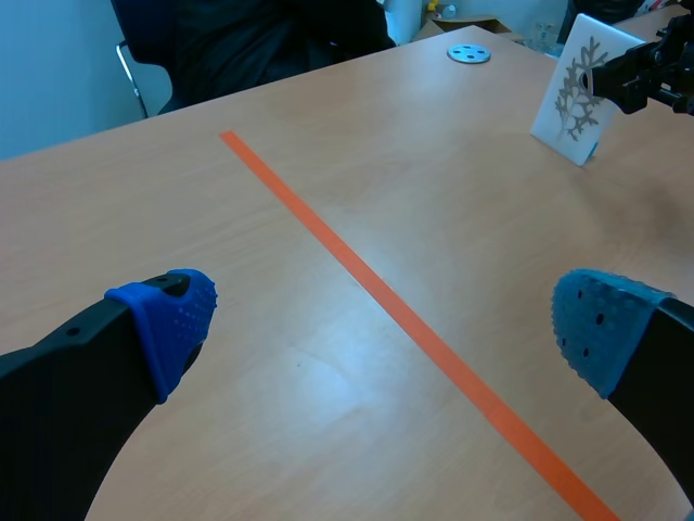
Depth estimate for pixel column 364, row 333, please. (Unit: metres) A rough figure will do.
approximately 0.35m

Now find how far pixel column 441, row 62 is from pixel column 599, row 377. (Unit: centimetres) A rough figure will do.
approximately 67cm

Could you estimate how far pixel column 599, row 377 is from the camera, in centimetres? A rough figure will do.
approximately 10cm

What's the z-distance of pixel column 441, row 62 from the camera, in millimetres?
approximately 663mm

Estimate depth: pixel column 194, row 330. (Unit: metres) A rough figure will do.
approximately 0.10m

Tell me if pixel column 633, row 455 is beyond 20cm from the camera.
yes

